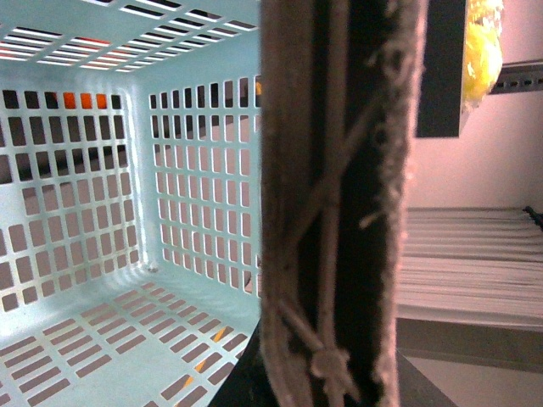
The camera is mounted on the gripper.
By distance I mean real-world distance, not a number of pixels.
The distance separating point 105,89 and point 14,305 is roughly 199 mm.
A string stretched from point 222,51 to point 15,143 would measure 176 mm.
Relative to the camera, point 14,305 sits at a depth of 280 mm.
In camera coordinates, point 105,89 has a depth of 298 mm.
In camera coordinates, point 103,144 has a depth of 309 mm.
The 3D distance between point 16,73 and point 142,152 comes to 116 mm.
